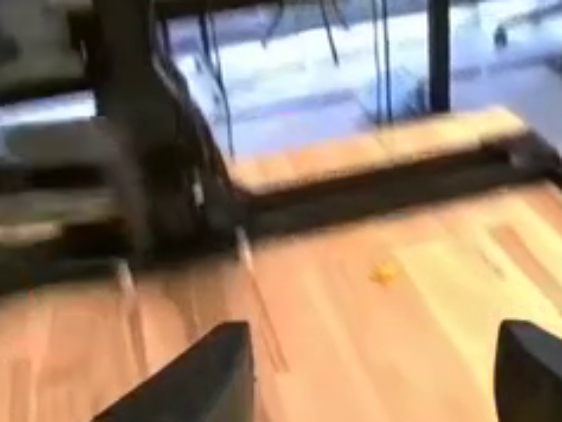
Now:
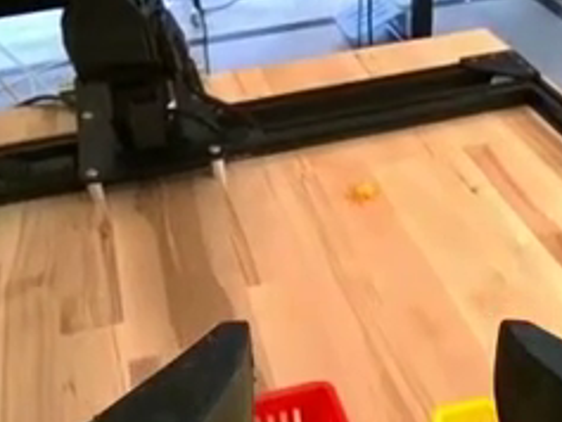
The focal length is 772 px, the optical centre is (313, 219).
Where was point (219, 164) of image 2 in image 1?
[244, 247]
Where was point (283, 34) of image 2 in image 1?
[304, 112]
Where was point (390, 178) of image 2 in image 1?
[413, 259]
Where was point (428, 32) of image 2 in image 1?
[446, 106]
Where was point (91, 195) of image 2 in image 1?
[119, 281]
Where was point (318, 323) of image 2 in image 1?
[347, 410]
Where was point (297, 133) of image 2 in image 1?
[321, 217]
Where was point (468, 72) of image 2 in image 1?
[488, 153]
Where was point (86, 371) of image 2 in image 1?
out of view
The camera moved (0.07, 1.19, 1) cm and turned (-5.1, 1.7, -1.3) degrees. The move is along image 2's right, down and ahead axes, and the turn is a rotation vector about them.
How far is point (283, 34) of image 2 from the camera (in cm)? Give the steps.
In image 1: (304, 112)
Lens distortion: small
Without the rotation = (304, 112) rotated by (5.1, -1.7, 1.3) degrees = (284, 40)
Parallax in y = 40 - 34 = 6 px, too small to triangulate
Estimated depth ≈ 293.5 cm
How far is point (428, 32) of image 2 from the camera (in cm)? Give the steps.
In image 1: (446, 106)
Lens distortion: small
Without the rotation = (446, 106) rotated by (5.1, -1.7, 1.3) degrees = (428, 38)
Parallax in y = 38 - 32 = 6 px, too small to triangulate
Estimated depth ≈ 282.0 cm
